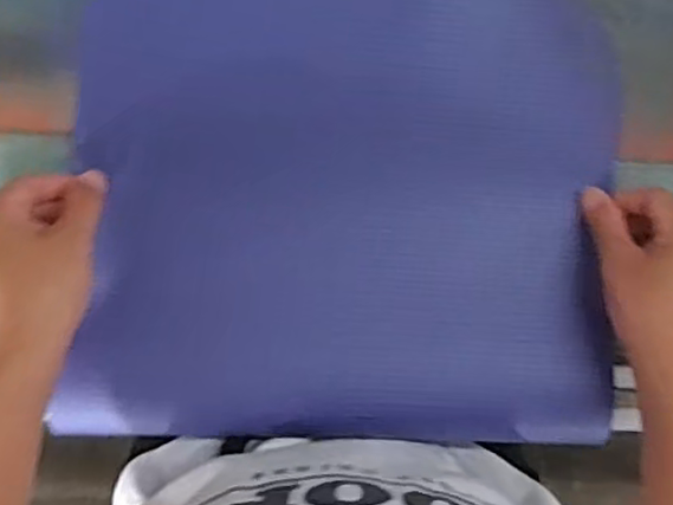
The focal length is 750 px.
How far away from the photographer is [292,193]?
55.7 cm

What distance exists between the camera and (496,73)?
0.526 meters

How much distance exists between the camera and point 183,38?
1.707ft

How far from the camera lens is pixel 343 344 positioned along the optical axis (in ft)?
1.840

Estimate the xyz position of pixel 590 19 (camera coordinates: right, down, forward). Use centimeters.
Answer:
(18.2, -16.7, 51.3)

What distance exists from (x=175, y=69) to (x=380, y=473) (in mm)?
304

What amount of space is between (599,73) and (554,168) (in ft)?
0.247

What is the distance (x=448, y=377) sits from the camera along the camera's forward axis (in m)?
0.547

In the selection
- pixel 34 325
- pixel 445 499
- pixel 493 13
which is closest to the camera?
pixel 445 499

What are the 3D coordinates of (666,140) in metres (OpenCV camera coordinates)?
(0.247, -0.084, 0.537)

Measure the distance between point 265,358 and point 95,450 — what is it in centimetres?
42.5

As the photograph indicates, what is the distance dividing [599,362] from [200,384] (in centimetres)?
28.3

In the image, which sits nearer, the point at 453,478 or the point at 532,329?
the point at 453,478

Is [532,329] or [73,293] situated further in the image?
[532,329]

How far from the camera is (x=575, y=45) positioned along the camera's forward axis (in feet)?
1.696

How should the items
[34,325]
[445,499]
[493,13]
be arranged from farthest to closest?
[493,13] > [34,325] > [445,499]

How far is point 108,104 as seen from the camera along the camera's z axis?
1.736 ft

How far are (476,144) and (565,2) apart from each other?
0.119 m

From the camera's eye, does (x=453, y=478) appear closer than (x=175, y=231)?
Yes

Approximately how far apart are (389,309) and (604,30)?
25.7 cm

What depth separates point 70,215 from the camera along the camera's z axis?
20.03 inches

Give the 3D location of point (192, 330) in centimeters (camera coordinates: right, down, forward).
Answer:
(-10.2, 5.5, 54.8)

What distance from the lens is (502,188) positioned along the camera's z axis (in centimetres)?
54.0
